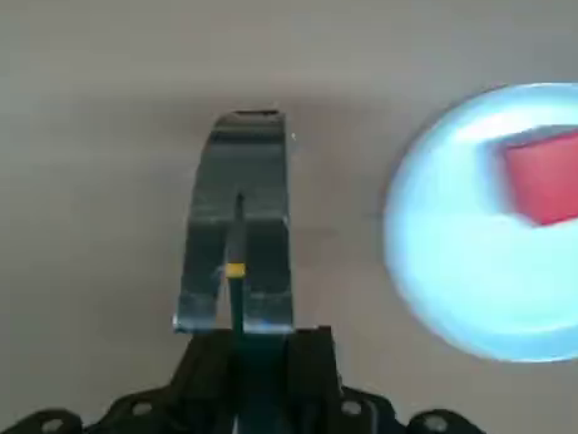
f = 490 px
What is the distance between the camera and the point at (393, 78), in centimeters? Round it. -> 31
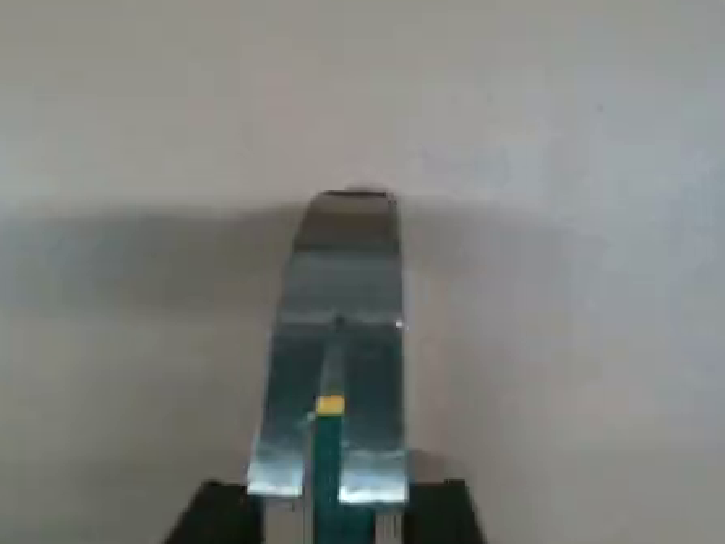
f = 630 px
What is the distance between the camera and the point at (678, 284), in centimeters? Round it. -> 18
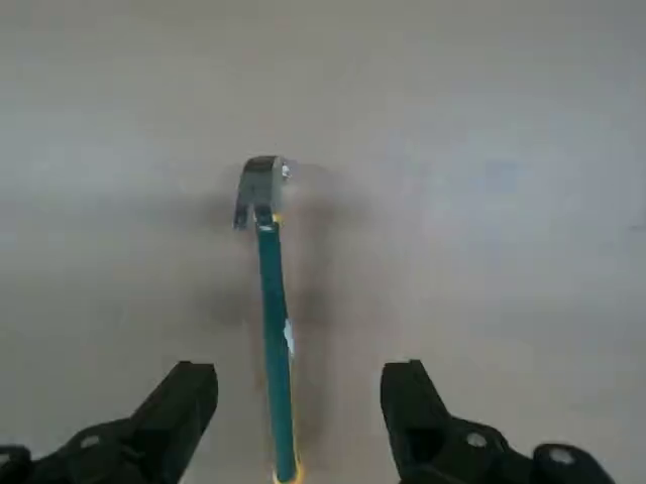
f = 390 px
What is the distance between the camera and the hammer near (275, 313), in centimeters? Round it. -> 30
